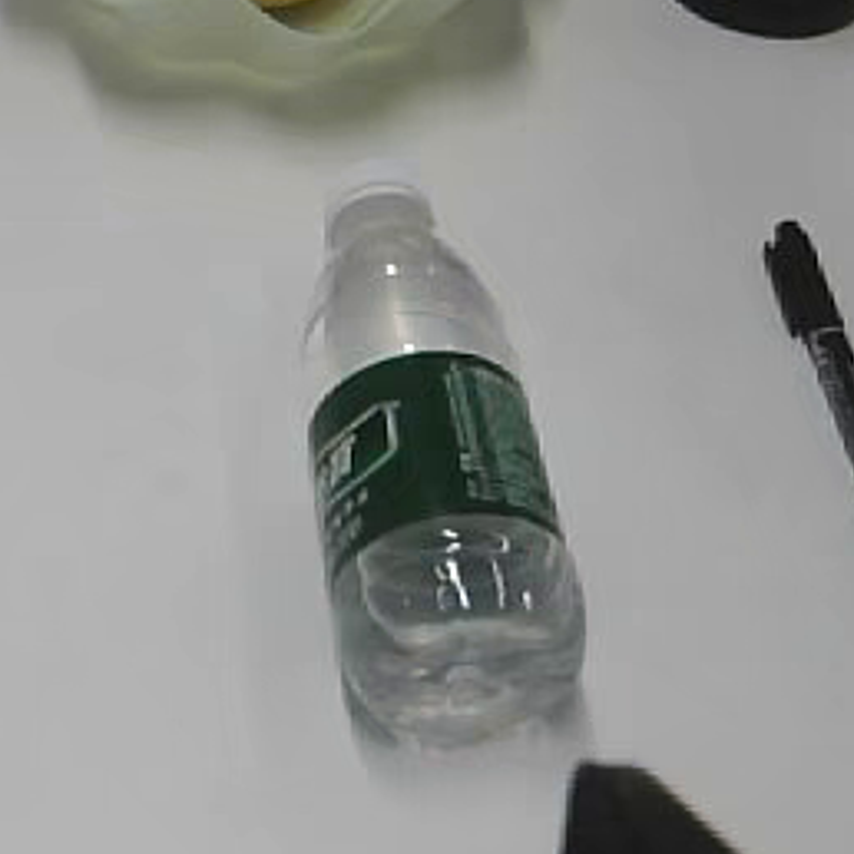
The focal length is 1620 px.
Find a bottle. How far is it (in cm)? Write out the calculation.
Position in the image: (441, 534)
Edge pixels: (315, 470), (534, 434)
Span in the image = sqrt((534 - 315)^2 + (470 - 434)^2) = 222 px
Actual span ≈ 5.5 cm
Distance from the camera = focal length * actual span / span in the image = 1620 * 5.5 / 222 = 40.1 cm
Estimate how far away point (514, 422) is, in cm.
40.7
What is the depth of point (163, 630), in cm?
42.7
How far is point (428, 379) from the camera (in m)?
0.407
